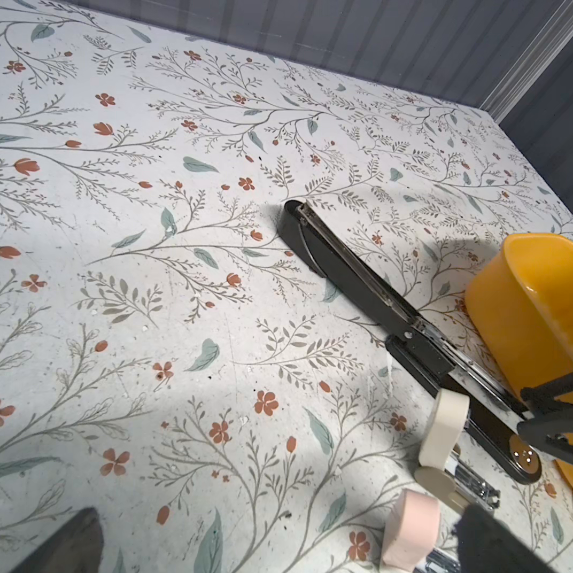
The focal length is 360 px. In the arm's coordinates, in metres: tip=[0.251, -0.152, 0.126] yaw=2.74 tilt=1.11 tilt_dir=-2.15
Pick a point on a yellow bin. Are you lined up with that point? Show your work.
Yellow bin: at (543, 328)
Going straight down, the gripper lands at: (199, 561)
Gap right in the picture ≈ 0.251 m
Gap up in the picture ≈ 0.151 m
Picture right, in the arm's axes = (cos(yaw), sin(yaw)) = (cos(2.74), sin(2.74)) = (-0.920, 0.391)
Picture up, in the arm's axes = (-sin(yaw), cos(yaw)) = (-0.391, -0.920)
Move = gap right × picture right + gap up × picture up = 0.251 × (-0.920, 0.391) + 0.151 × (-0.391, -0.920) = (-0.290, -0.041) m
Goal = tip + move = (0.251, -0.152) + (-0.290, -0.041) = (-0.039, -0.193) m
Distance to move = √((-0.290)² + (-0.041)²) = 0.293 m
Lined up (within 0.02 m)? 0.293 ≥ 0.02, so no
